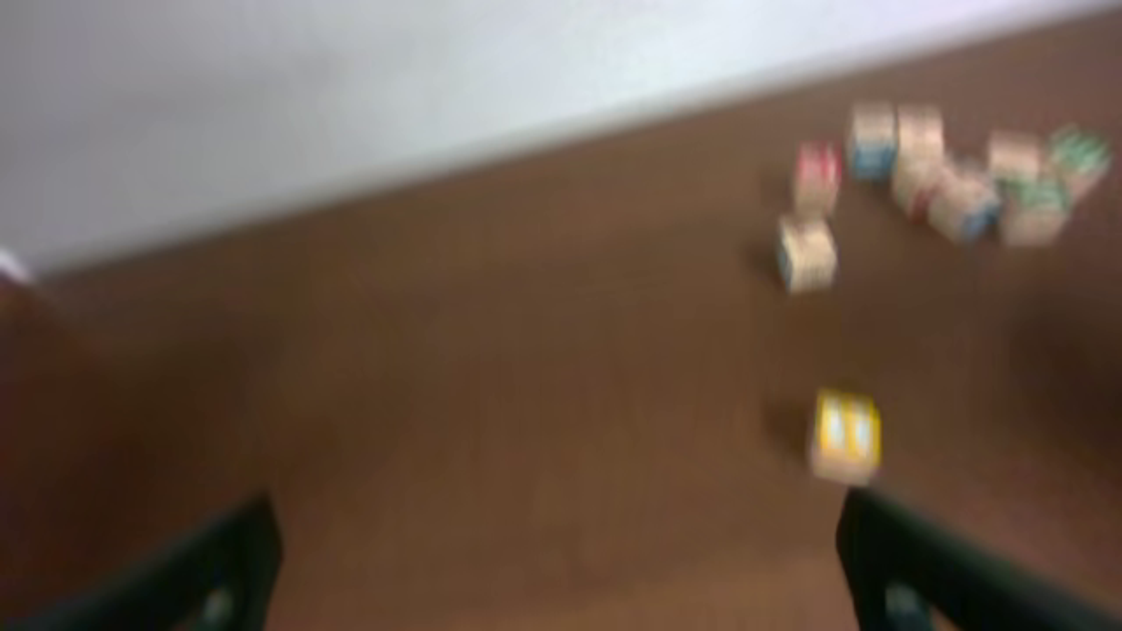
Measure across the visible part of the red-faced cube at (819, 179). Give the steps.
True span ≈ 3.2 cm
Edge pixels: (795, 177), (839, 182)
Span in the image = √((839 - 795)² + (182 - 177)²) = 44 px
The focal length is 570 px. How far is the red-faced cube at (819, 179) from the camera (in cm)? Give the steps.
Distance = focal length × true span / span in the image = 570 × 3.2 / 44 = 41.5 cm
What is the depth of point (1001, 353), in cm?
36.6
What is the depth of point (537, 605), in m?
0.327
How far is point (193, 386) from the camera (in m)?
0.470
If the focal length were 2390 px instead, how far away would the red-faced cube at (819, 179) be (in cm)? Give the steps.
Distance = focal length × true span / span in the image = 2390 × 3.2 / 44 = 173.8 cm
